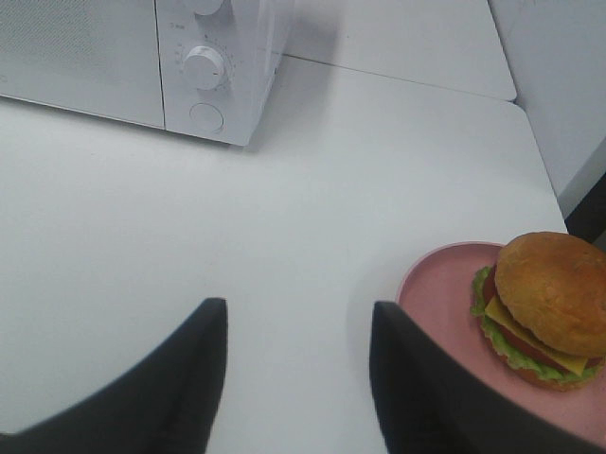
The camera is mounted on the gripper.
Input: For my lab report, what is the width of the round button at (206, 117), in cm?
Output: About 3.6 centimetres across.
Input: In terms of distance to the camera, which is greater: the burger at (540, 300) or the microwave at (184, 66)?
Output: The microwave, I'd say.
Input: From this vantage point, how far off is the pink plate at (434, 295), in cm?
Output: Roughly 42.6 centimetres.
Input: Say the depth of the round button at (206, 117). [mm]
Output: 499 millimetres from the camera.
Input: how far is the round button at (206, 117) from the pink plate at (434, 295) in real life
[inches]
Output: 11.4 inches
